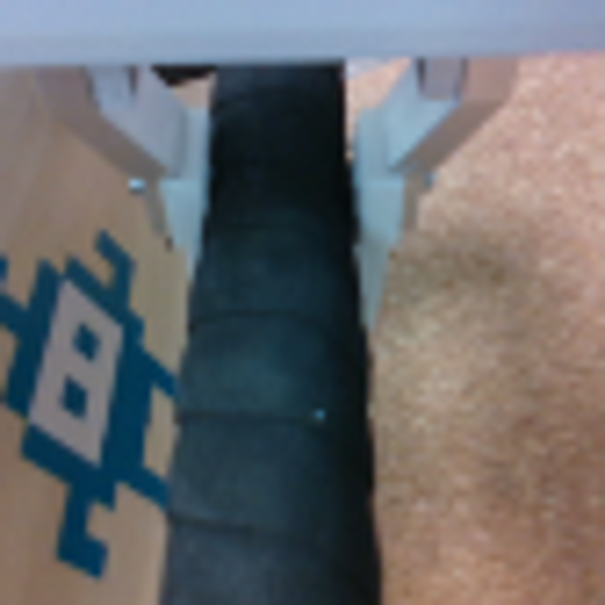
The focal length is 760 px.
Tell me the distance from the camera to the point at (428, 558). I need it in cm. 24.9 centimeters
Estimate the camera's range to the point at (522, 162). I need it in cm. 32.3 centimeters
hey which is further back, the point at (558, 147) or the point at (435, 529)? the point at (558, 147)
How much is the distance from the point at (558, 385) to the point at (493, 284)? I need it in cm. 5.0 centimeters
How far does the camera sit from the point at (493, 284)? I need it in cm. 29.6 centimeters
